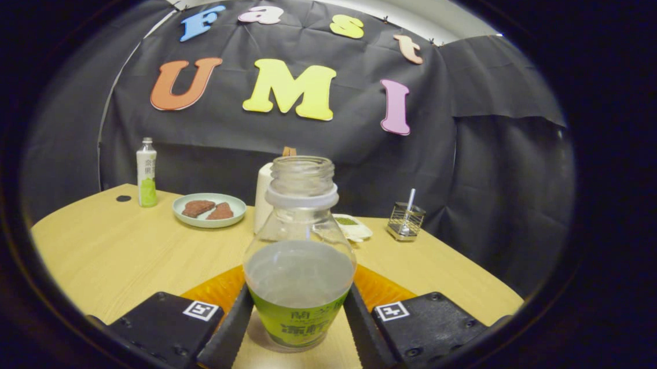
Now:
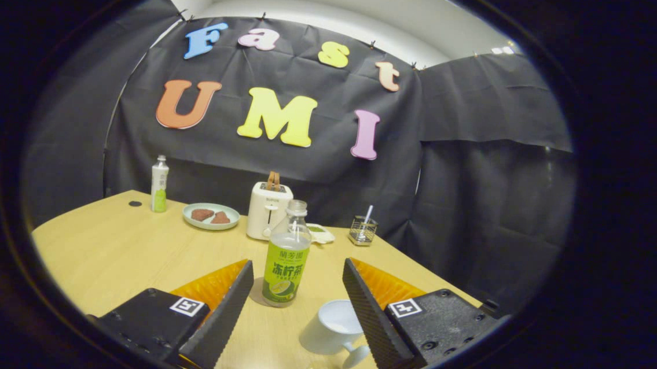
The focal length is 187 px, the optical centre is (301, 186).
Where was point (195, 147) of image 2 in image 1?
[194, 128]
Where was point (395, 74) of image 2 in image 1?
[415, 48]
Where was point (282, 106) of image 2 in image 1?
[295, 76]
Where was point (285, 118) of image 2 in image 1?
[300, 89]
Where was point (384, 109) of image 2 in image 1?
[411, 81]
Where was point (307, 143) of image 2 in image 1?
[328, 116]
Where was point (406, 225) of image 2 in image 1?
[442, 212]
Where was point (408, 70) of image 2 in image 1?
[428, 45]
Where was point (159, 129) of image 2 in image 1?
[154, 113]
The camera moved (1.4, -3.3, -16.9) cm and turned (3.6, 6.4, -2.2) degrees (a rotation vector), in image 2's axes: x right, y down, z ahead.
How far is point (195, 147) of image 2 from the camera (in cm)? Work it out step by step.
Same point in image 1: (194, 128)
Lens distortion: too large to triangulate
Depth ≈ 73.2 cm
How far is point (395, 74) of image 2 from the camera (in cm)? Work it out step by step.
Same point in image 1: (415, 48)
Lens distortion: too large to triangulate
Depth ≈ 99.1 cm
